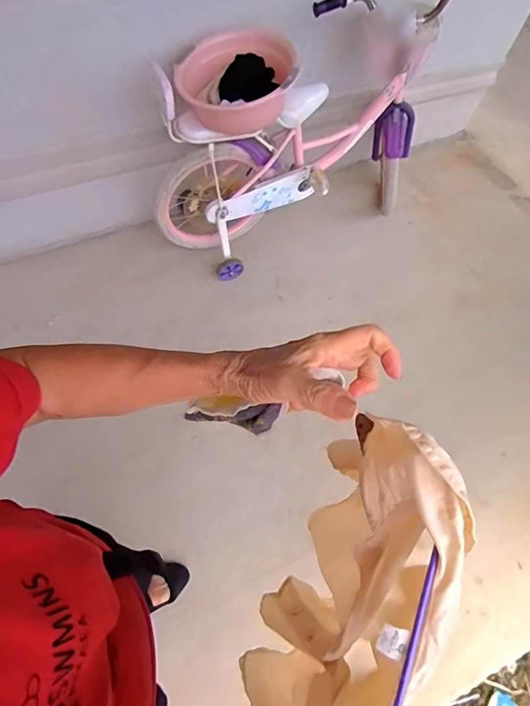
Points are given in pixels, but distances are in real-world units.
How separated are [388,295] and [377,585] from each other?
135.5cm

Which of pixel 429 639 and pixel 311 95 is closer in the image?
pixel 429 639

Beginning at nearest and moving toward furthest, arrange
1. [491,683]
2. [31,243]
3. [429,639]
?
[429,639], [491,683], [31,243]

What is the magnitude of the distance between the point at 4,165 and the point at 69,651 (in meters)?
1.42

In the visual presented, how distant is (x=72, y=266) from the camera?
62.09 inches

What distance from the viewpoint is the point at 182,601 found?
1138mm

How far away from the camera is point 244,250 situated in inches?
64.80

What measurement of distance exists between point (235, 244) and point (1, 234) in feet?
2.70

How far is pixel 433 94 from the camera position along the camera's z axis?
1866mm

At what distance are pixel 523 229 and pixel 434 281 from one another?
0.65 m

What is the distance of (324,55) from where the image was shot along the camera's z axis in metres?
1.45

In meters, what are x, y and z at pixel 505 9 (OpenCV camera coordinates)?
(0.890, -1.274, 1.597)

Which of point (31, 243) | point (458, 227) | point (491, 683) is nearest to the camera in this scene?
point (491, 683)

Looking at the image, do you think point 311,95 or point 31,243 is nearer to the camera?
point 311,95

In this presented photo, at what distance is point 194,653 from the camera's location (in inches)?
43.09

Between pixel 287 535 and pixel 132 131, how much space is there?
1.36 m

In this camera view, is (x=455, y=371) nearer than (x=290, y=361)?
No

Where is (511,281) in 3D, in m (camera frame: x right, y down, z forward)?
(0.976, -0.286, 1.704)

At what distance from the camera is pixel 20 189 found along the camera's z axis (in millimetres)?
1355

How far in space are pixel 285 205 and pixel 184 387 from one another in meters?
1.38

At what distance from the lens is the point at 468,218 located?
1.90 m

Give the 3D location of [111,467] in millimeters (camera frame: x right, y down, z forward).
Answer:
(-465, 346, 1267)

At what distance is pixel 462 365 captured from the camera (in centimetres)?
146.9
